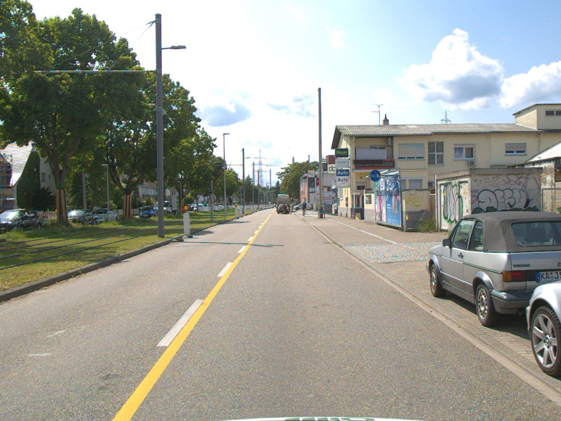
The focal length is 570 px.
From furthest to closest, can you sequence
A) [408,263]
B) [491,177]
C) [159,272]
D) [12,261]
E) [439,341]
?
[491,177] > [12,261] > [408,263] > [159,272] > [439,341]

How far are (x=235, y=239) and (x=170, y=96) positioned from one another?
33.7m

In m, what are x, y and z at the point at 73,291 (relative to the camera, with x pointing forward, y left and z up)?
(10.97, 3.95, -1.46)

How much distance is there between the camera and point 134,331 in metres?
7.09

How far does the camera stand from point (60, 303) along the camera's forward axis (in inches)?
373

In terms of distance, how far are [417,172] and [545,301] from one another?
153 ft

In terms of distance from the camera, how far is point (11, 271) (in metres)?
14.2

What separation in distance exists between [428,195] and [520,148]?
27.7 meters

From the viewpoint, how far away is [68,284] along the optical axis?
1203 cm

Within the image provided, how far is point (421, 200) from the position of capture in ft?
95.4

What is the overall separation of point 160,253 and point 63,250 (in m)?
4.25

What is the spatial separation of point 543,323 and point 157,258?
1323cm

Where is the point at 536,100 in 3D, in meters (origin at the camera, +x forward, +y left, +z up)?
(51.68, -23.78, 9.73)

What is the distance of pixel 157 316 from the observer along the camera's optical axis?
26.0ft

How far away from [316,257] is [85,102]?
2639 centimetres

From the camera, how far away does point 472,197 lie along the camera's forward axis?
23.0 metres

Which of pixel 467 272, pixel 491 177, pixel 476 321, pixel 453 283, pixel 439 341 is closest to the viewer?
pixel 439 341

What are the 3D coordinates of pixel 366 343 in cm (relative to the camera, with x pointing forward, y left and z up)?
(640, -97, -144)

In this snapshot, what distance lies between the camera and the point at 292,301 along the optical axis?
9.01m

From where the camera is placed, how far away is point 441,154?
171 ft

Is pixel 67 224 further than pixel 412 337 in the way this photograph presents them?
Yes

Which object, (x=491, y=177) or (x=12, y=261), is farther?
(x=491, y=177)
